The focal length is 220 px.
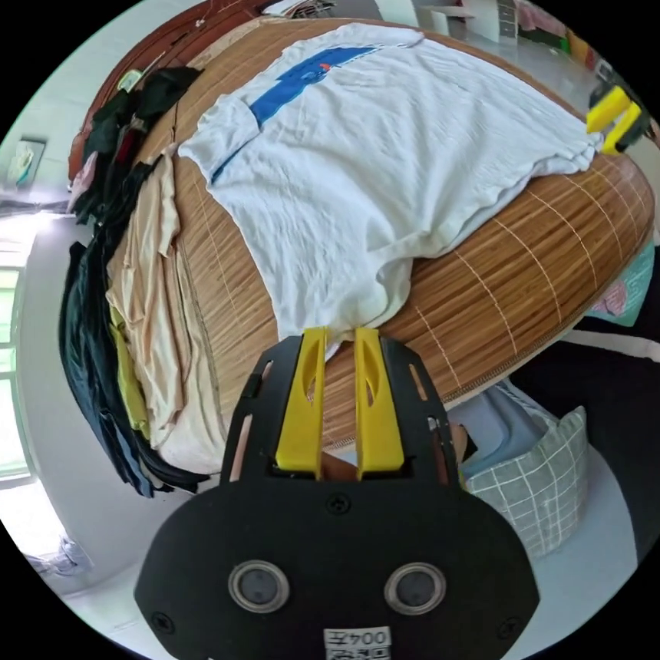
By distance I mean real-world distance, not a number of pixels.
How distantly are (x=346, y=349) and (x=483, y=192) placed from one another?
0.211 meters

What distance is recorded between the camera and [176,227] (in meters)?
0.357

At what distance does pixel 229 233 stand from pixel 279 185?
110 millimetres

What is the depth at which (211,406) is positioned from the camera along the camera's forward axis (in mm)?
281

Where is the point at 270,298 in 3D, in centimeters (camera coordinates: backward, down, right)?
(-26.5, -4.0, -7.5)

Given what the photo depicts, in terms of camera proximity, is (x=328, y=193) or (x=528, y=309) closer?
(x=528, y=309)

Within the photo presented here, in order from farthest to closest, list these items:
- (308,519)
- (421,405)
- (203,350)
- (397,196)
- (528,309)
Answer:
(203,350), (397,196), (528,309), (421,405), (308,519)

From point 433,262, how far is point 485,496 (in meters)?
0.342

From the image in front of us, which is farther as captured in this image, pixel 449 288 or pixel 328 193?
pixel 328 193

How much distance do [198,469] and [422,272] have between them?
525 mm

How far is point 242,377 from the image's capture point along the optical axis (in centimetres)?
26.0

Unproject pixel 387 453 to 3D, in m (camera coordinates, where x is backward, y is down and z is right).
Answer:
(-0.061, 0.040, 0.018)

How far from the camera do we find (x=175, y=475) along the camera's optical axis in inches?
15.44

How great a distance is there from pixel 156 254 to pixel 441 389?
0.582 meters

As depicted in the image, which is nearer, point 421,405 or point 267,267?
point 421,405

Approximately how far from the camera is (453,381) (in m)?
0.162

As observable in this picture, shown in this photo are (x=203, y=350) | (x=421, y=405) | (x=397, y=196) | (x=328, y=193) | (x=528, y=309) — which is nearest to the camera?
(x=421, y=405)

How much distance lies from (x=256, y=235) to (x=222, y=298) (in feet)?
0.352

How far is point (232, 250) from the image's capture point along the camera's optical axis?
0.303 metres

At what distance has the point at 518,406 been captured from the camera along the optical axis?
30.9 centimetres

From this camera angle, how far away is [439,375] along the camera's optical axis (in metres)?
0.166

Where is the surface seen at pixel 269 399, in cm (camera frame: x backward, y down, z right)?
(-7.9, 2.7, -2.3)

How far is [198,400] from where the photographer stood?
299 millimetres
